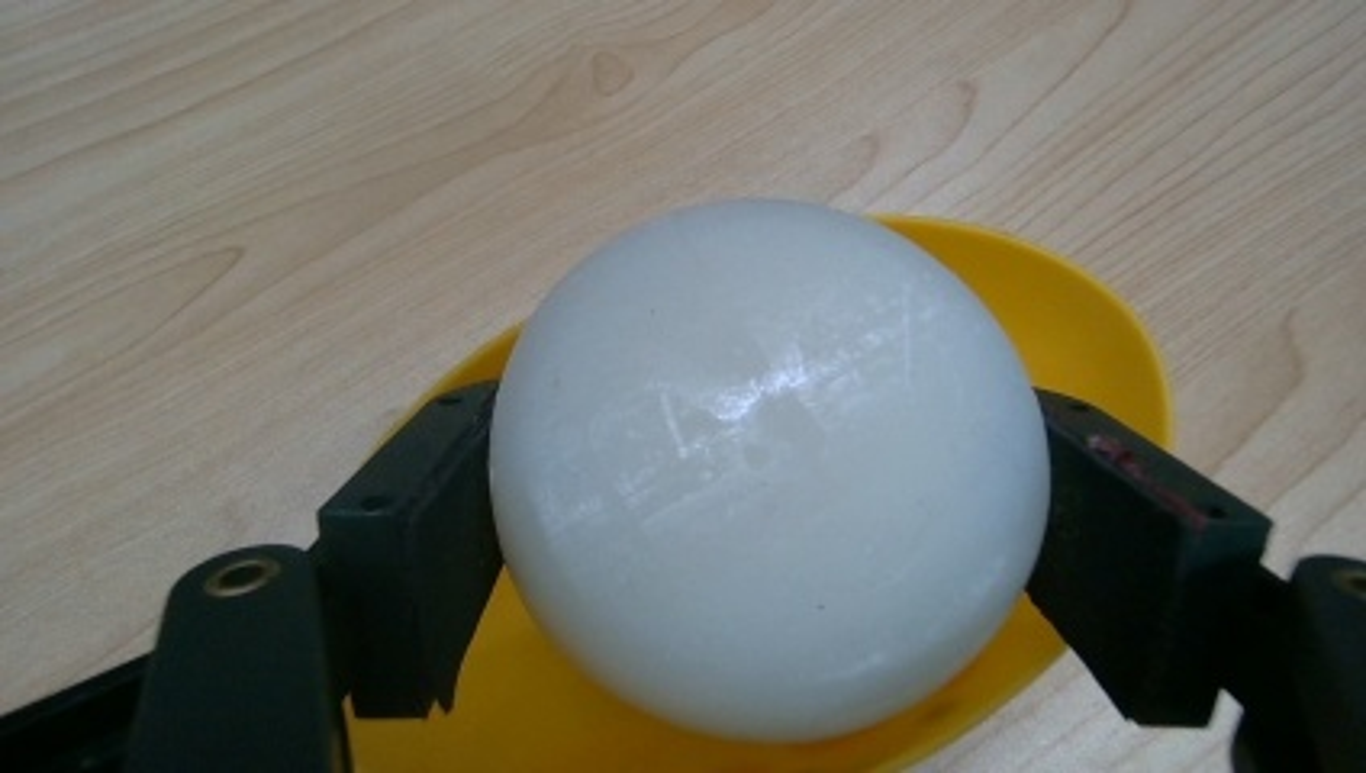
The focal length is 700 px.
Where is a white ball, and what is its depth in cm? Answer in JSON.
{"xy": [771, 452], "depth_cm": 6.5}
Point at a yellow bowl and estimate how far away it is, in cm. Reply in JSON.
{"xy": [500, 735], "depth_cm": 9.2}
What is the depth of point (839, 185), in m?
0.18
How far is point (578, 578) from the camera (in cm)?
6.4
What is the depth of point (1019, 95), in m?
0.19
